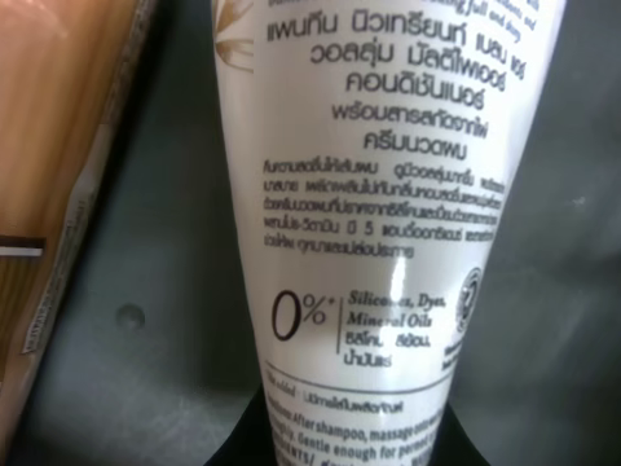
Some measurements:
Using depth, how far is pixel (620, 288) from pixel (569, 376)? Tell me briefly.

Roughly 1.0 inches.

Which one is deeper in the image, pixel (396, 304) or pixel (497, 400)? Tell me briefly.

Pixel (497, 400).

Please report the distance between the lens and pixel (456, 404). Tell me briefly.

Depth: 4.1 inches.

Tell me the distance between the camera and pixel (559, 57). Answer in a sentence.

It's about 3.7 inches away.

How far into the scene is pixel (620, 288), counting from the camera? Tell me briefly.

Somewhere near 3.9 inches.

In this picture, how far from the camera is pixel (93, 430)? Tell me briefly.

Somewhere near 4.1 inches.

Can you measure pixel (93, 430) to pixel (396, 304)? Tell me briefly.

Estimated: 3.5 inches.

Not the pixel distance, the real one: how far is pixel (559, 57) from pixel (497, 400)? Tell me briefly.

Best guess: 3.3 inches.

